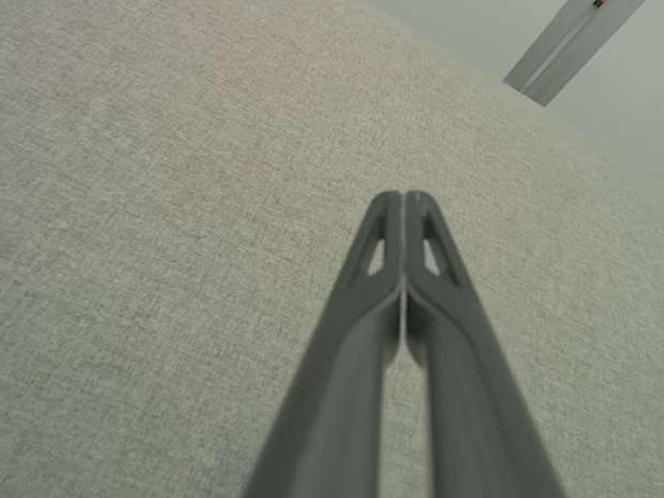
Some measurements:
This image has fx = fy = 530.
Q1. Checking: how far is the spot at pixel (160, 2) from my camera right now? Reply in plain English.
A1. 28.7cm or so.

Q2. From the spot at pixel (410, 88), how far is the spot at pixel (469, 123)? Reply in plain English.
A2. I'd say 4.7cm.

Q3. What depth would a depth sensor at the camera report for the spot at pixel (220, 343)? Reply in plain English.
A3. 19.6cm from the camera.

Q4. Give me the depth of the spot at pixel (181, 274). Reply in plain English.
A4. 20.4cm.

